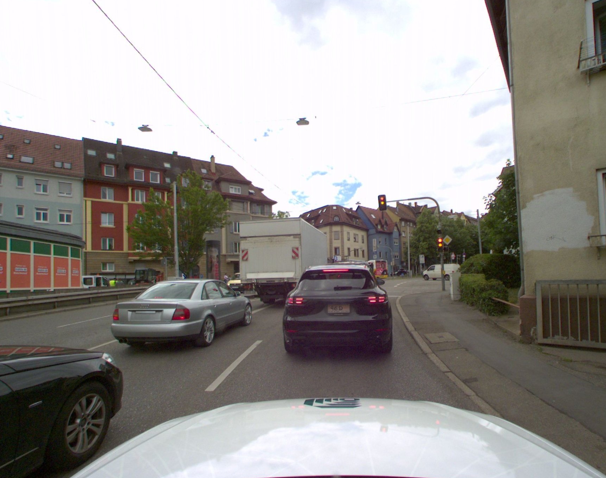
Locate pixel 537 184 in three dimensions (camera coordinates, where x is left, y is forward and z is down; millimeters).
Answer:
(-4306, 6047, -982)

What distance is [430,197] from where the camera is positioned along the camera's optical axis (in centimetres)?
2024

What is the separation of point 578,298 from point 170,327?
23.5 feet

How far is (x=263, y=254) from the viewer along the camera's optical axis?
13682mm

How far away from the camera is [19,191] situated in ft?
139

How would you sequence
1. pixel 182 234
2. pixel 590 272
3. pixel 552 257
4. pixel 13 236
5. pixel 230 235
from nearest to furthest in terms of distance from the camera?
pixel 590 272
pixel 552 257
pixel 13 236
pixel 182 234
pixel 230 235

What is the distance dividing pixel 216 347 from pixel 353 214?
238ft

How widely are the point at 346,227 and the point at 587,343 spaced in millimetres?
65667

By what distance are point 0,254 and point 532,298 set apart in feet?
62.2

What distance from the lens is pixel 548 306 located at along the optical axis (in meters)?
5.60

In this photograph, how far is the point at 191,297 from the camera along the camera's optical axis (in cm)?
692

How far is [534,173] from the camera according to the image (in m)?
6.12

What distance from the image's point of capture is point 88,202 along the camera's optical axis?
45.9 m

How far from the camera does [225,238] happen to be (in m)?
55.0

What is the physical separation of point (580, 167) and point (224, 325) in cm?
764

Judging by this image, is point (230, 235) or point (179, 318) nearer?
point (179, 318)

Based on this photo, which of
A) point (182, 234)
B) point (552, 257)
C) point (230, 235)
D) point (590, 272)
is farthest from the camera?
point (230, 235)

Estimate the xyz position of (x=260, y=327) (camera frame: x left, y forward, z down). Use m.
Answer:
(1.07, 8.80, 2.31)

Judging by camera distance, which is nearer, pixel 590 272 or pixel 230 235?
pixel 590 272

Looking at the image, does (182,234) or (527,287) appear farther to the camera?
(182,234)

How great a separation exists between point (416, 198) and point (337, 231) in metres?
48.6

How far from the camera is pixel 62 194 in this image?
4478cm

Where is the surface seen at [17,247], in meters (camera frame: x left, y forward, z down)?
(12.37, 15.86, 0.45)
